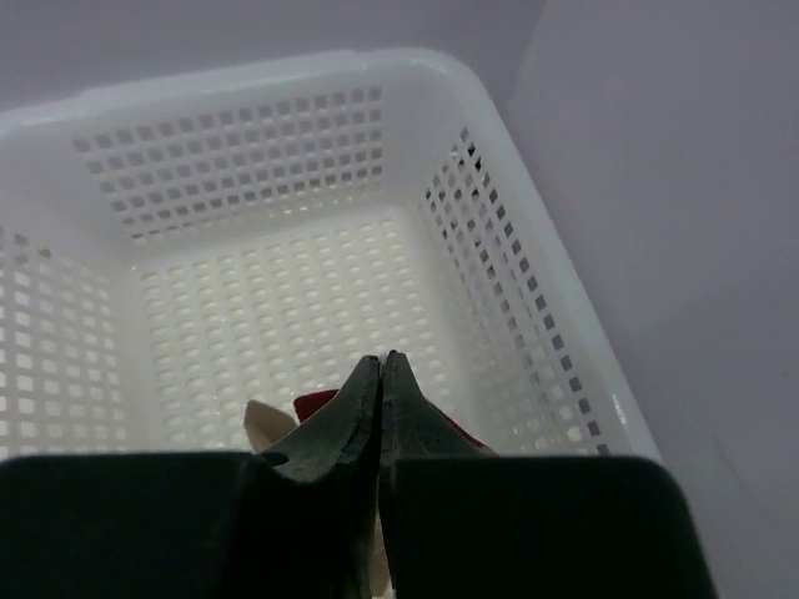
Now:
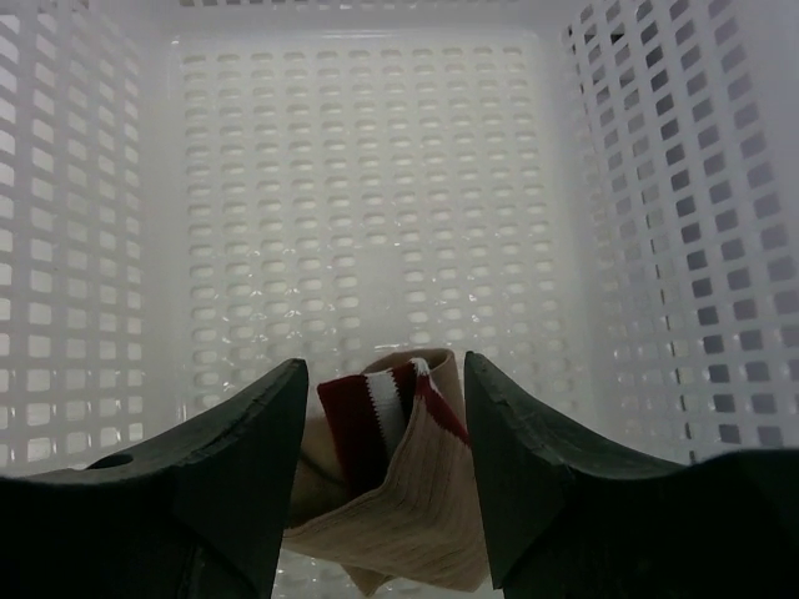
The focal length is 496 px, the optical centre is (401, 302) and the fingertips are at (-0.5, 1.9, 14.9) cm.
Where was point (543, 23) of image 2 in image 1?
[405, 199]
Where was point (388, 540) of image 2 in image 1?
out of view
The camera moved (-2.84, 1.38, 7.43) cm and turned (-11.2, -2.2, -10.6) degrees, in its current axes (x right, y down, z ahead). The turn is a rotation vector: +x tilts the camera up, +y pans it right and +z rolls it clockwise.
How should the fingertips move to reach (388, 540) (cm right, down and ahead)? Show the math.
In image 1: out of view, so can't triangulate
Estimated depth ≈ 16.1 cm
Right of the camera = (x − centre x) × depth / focal length = (388 − 401) × 16.1 / 496 = -0.4 cm
Down from the camera = (y − centre y) × depth / focal length = (540 − 302) × 16.1 / 496 = 7.7 cm
Offset = (right, down, depth) − fingertips = (-0.4, 7.7, 16.1) − (-0.5, 1.9, 14.9) = (0.1, 5.8, 1.2) cm
Would closing now pinch that exact spot? no
